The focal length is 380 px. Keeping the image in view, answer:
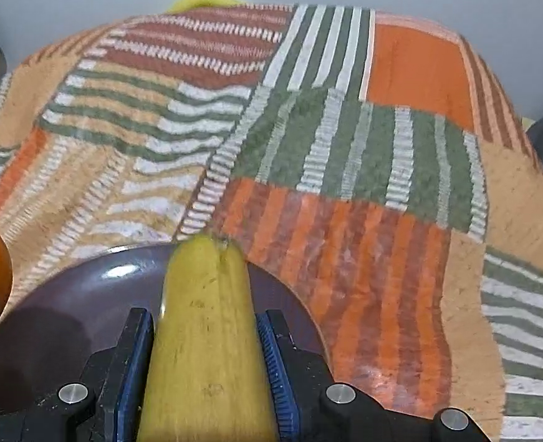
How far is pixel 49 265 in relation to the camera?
0.248 meters

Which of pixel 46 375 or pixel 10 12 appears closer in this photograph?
pixel 46 375

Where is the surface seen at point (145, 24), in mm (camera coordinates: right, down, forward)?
(-144, -241, 408)

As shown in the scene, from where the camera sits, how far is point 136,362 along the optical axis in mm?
87

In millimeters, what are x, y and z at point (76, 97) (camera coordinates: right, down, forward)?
(-189, -126, 333)

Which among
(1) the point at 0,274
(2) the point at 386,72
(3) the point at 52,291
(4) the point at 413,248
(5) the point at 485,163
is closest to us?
(1) the point at 0,274

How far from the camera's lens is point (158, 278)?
224 millimetres

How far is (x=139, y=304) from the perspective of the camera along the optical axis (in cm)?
21.2

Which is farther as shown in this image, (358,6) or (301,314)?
(358,6)

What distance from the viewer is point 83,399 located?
0.068 m

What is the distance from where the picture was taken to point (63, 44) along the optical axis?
385 millimetres

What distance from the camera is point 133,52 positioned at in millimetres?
372

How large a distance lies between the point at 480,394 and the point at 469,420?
4.99 inches

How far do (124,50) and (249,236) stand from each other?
0.879ft

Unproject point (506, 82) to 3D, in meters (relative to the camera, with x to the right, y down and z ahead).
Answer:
(0.806, -0.450, 1.056)

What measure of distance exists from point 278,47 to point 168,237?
256mm

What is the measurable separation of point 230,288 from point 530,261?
27.0 cm

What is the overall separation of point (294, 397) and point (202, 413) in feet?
0.067

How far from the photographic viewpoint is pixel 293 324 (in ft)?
0.643

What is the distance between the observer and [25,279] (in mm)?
237

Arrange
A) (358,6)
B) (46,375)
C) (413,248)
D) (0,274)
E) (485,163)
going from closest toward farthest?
(0,274)
(46,375)
(413,248)
(485,163)
(358,6)

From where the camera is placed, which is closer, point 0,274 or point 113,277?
point 0,274

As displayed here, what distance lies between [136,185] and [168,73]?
13.5 cm
